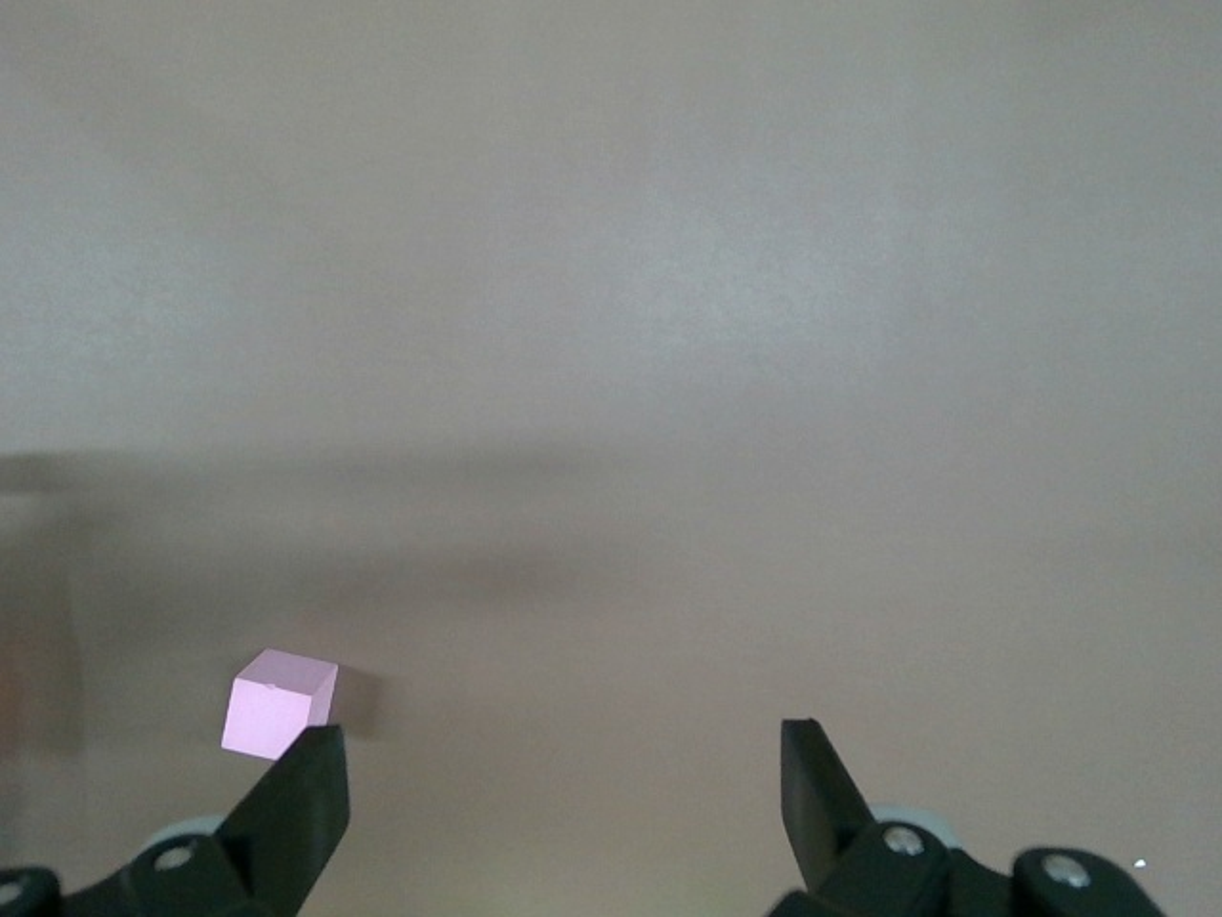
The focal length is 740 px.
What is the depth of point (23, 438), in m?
0.598
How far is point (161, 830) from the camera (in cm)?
64.9
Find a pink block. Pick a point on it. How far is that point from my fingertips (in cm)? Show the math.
Where the fingertips would meet: at (567, 730), depth ≈ 16.4 cm
Pink block: at (281, 692), depth ≈ 56.4 cm
Forward = object depth − fingertip depth = 56.4 − 16.4 = 40.0 cm
Right of the fingertips ≈ -24.6 cm
Down from the fingertips ≈ 11.8 cm
Straight-line distance = √(forward² + right² + down²) = √(40.0² + (-24.6)² + 11.8²) = 48.4 cm
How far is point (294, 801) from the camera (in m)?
0.125
